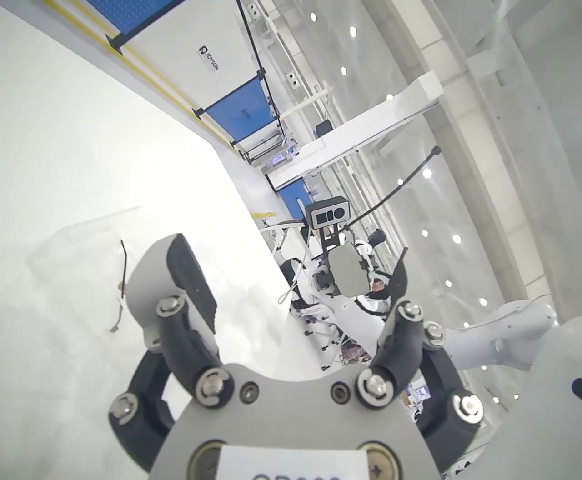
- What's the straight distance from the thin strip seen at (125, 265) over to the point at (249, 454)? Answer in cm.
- 23.9 centimetres
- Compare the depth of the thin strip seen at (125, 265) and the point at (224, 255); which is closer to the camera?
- the thin strip seen at (125, 265)
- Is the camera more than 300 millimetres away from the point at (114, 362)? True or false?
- false
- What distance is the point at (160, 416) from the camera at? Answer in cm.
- 6.6 centimetres
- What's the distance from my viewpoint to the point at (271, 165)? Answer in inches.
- 188.3 inches
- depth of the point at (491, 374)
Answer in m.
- 4.154 metres
